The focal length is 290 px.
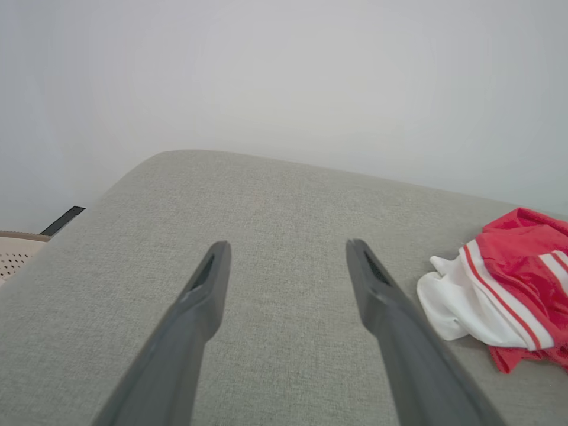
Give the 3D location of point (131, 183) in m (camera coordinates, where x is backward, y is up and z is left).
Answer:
(-0.394, 0.041, 0.208)

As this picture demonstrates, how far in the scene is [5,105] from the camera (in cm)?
55.3

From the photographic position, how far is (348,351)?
22.6 cm

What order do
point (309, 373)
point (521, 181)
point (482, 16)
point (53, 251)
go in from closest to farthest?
point (309, 373), point (53, 251), point (482, 16), point (521, 181)

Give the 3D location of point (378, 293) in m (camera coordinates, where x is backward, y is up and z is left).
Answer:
(-0.076, -0.021, -0.025)

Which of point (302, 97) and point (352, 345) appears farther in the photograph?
point (302, 97)

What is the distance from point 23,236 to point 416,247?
30.52 inches

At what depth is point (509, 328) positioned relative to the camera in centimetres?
20.8

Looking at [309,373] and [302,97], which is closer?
[309,373]

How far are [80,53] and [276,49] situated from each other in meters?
0.380

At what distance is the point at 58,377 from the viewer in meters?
0.197

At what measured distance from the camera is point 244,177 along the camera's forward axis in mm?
428

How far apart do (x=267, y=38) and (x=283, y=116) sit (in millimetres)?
144

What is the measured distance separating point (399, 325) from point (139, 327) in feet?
0.725

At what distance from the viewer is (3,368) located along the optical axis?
0.199 meters

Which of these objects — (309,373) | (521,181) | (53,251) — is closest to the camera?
(309,373)

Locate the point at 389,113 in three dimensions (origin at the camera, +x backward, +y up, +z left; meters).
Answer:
(-0.568, 0.199, -0.212)

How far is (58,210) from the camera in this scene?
760mm

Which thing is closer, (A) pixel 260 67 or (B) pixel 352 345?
(B) pixel 352 345

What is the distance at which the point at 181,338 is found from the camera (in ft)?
0.219

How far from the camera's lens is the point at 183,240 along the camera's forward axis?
0.997 feet

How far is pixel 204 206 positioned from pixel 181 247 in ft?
0.247

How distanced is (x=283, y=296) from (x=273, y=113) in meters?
0.430
